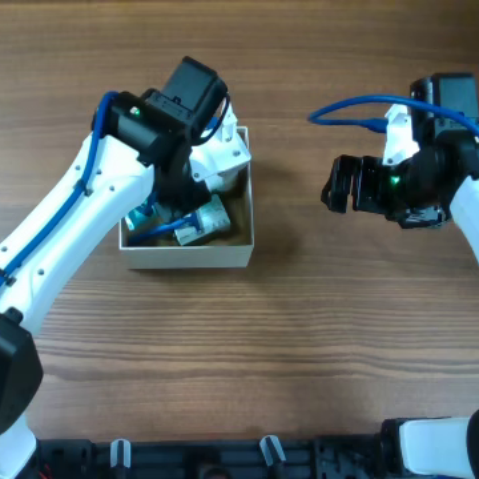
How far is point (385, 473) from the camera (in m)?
0.720
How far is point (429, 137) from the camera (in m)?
0.623
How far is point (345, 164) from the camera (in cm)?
71.9
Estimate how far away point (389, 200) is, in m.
0.686
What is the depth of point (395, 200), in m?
0.675
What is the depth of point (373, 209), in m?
0.699
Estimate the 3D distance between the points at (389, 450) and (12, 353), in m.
0.485
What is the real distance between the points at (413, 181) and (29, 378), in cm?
43.0
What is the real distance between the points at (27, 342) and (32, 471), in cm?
34.0
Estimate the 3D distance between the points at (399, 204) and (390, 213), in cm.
3.0
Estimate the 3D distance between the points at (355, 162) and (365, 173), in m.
0.024
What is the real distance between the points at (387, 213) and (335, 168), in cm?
8.0
